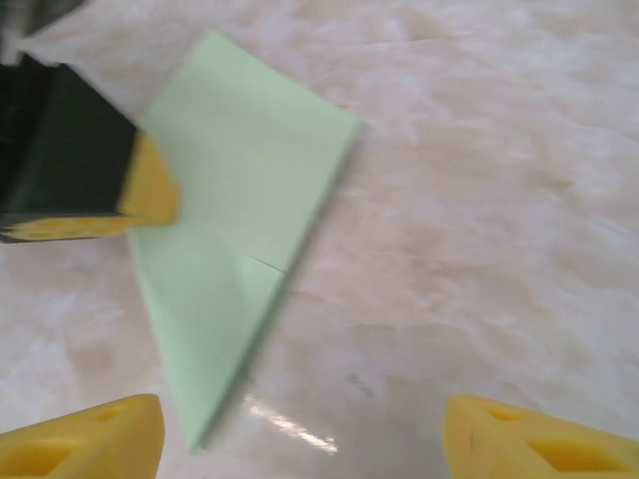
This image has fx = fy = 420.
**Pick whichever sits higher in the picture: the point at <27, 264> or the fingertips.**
the point at <27, 264>

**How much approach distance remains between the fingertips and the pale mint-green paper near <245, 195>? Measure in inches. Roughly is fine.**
5 inches

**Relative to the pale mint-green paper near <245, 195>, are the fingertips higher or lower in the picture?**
lower

